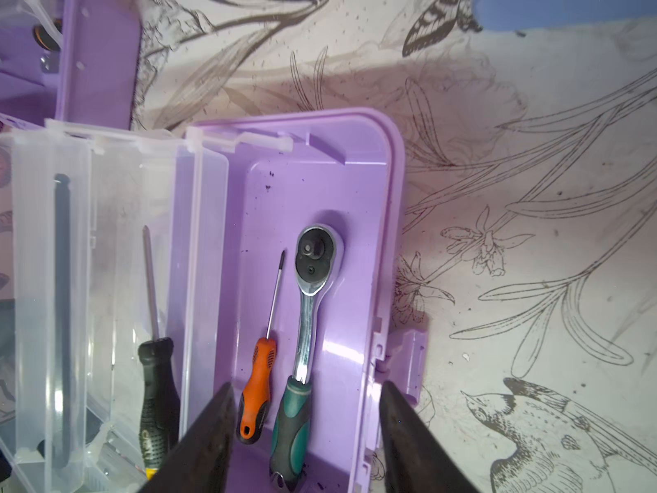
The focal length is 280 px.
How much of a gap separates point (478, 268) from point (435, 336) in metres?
0.049

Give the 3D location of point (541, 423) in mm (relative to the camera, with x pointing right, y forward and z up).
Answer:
(121, 172, -95)

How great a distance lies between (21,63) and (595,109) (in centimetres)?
65.5

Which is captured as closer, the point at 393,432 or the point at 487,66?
the point at 393,432

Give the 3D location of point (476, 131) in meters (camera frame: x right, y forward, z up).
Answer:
(0.090, 0.176, 0.066)

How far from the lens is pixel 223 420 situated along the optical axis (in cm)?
8.0

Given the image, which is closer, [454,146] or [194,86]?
[454,146]

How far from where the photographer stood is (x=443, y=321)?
19.0 centimetres

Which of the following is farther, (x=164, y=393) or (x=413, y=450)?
(x=164, y=393)

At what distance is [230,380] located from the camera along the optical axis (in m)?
0.270

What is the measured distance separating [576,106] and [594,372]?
0.133 meters

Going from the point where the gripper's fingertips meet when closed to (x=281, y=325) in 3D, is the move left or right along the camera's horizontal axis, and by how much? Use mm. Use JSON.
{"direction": "left", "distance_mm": 35}

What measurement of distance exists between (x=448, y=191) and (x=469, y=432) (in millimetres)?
144

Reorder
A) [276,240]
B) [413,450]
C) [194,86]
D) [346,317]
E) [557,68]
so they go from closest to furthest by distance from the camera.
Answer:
[413,450] < [557,68] < [346,317] < [276,240] < [194,86]

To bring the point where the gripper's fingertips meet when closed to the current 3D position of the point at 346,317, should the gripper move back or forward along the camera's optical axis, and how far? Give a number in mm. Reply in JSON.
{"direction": "forward", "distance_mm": 121}

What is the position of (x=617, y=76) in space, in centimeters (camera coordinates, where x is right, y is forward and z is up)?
(14.5, 15.1, 8.0)

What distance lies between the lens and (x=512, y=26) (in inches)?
6.56

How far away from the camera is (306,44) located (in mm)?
218

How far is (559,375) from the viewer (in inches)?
6.59

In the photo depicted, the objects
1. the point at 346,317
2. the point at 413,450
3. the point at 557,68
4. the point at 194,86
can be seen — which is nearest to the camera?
the point at 413,450

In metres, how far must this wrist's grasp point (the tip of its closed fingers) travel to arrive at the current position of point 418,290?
0.122

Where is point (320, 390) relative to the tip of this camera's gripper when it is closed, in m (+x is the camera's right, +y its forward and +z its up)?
(0.000, 0.135, -0.061)

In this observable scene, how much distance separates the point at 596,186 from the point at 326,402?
0.218 meters

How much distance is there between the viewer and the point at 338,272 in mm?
212

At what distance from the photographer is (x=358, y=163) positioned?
206 millimetres

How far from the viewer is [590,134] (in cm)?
15.7

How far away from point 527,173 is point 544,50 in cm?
6.3
